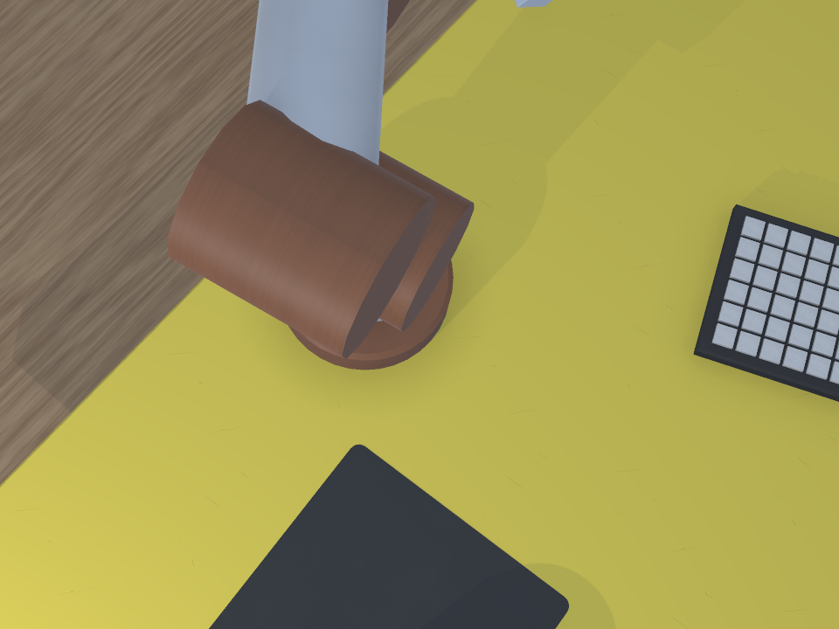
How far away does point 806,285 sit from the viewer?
3.594 ft

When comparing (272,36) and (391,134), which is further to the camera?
(391,134)

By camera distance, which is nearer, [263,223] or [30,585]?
[263,223]

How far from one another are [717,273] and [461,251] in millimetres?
203

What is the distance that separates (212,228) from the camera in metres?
0.729

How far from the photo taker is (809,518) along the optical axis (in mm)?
1056

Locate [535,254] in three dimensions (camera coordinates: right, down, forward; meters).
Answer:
(0.092, -0.048, 1.107)

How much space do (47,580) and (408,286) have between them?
350 millimetres

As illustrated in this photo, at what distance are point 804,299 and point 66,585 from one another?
60.2 centimetres

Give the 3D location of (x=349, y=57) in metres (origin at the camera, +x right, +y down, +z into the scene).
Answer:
(-0.040, -0.147, 0.791)

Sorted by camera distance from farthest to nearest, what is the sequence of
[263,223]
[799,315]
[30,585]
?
[799,315], [30,585], [263,223]

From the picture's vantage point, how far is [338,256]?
0.717 metres

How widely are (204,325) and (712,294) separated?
1.307 ft

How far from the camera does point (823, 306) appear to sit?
109.1 cm

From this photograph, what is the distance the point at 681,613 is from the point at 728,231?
0.998 ft

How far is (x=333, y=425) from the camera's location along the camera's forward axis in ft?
3.462

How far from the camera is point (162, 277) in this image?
1895mm

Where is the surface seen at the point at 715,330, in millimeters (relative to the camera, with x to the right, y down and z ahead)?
(230, 13, 1081)

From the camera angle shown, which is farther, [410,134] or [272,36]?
[410,134]

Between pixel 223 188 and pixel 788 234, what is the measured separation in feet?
1.821

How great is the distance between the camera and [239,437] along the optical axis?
1.048 meters

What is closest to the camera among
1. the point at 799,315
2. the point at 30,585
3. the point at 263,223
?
the point at 263,223

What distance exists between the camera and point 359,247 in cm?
71.6
